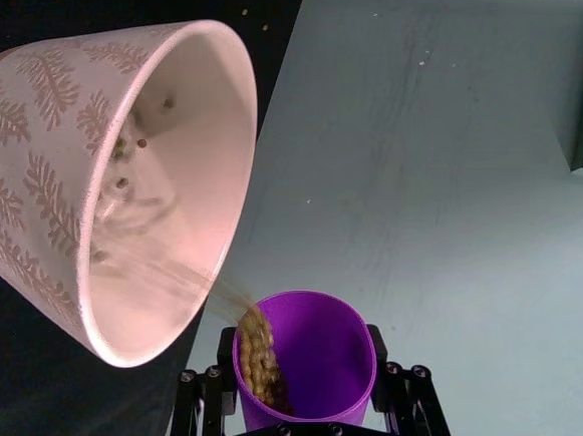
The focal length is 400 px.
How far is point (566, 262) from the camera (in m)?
0.66
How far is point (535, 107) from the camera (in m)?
0.72
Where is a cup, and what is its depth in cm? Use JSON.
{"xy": [39, 114], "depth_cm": 10.9}
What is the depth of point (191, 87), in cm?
18.7
